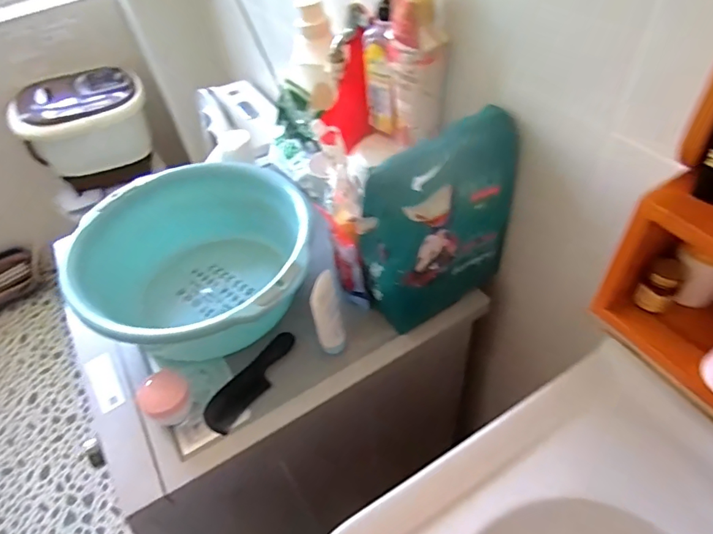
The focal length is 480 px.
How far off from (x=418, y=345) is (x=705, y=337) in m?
0.38

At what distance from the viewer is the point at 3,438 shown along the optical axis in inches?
59.49

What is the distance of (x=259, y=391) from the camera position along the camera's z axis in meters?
0.69

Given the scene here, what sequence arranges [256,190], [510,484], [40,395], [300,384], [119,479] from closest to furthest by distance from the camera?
1. [510,484]
2. [300,384]
3. [256,190]
4. [119,479]
5. [40,395]

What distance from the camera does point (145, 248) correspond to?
2.713 feet

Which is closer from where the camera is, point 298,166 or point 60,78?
point 298,166

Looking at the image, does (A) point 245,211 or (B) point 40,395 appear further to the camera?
(B) point 40,395

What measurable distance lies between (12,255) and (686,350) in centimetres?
214.9

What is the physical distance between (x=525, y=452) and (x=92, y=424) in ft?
4.67

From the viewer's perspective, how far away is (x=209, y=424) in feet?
2.17

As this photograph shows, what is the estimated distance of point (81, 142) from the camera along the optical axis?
5.230 ft

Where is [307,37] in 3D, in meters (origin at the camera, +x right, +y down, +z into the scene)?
(-0.084, -0.398, 0.837)

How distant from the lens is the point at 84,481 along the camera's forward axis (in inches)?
55.67

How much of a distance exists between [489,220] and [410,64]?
9.21 inches

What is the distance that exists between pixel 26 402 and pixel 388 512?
1.56 meters

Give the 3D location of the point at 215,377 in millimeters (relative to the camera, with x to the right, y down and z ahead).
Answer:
(-208, 163, 714)

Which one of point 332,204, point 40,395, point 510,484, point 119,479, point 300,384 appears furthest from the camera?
point 40,395

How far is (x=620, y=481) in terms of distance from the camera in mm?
560

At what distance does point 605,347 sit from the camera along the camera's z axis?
1.992 feet

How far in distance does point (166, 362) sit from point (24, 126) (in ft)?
3.88

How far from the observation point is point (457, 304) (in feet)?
2.47

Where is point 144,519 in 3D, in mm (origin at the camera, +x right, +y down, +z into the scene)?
(-265, 315, 602)

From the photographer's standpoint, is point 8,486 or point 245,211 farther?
point 8,486
